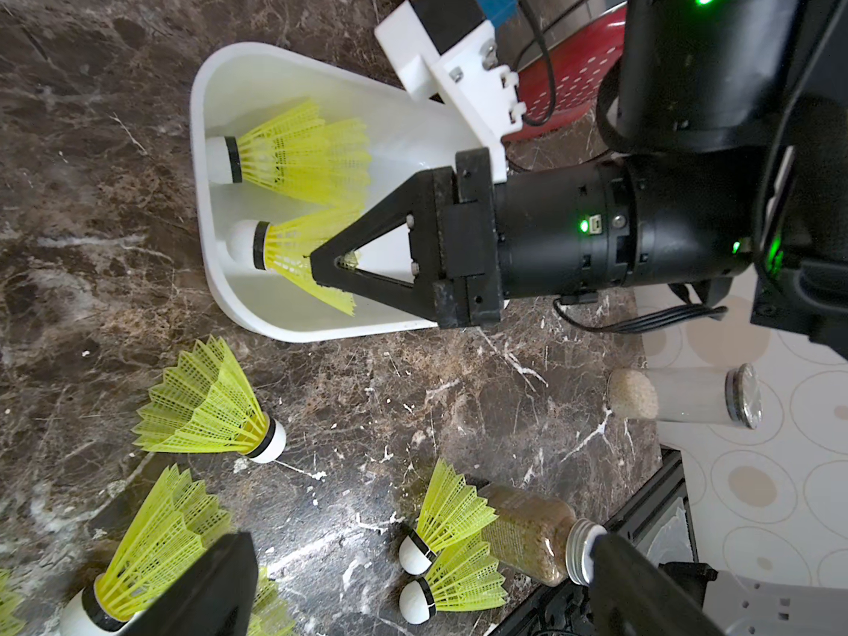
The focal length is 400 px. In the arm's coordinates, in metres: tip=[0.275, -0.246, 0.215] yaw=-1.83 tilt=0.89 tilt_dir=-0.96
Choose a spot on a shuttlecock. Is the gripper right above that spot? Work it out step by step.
Shuttlecock: at (179, 523)
Going straight down, the gripper lands at: (216, 455)
Gap right in the picture ≈ -0.026 m
Gap up in the picture ≈ -0.021 m
Picture right, in the arm's axes = (cos(yaw), sin(yaw)) = (cos(-1.83), sin(-1.83)) = (-0.256, -0.967)
Picture up, in the arm's axes = (-sin(yaw), cos(yaw)) = (0.967, -0.256)
Move = gap right · picture right + gap up · picture up = -0.026 · (-0.256, -0.967) + (-0.021) · (0.967, -0.256) = (-0.014, 0.031) m
Target = tip + move = (0.275, -0.246) + (-0.014, 0.031) = (0.261, -0.215) m
Length of the move = √((-0.014)² + 0.031²) = 0.034 m
Lined up (within 0.02 m)? 0.034 ≥ 0.02, so no
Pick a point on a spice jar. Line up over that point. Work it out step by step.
Spice jar: at (541, 540)
Going straight down, the gripper lands at: (216, 455)
Gap right in the picture ≈ 0.217 m
Gap up in the picture ≈ -0.070 m
Picture right, in the arm's axes = (cos(yaw), sin(yaw)) = (cos(-1.83), sin(-1.83)) = (-0.256, -0.967)
Picture up, in the arm's axes = (-sin(yaw), cos(yaw)) = (0.967, -0.256)
Move = gap right · picture right + gap up · picture up = 0.217 · (-0.256, -0.967) + (-0.070) · (0.967, -0.256) = (-0.123, -0.192) m
Target = tip + move = (0.275, -0.246) + (-0.123, -0.192) = (0.152, -0.438) m
Length of the move = √((-0.123)² + (-0.192)²) = 0.228 m
Lined up already (within 0.02 m)? 0.228 ≥ 0.02, so no
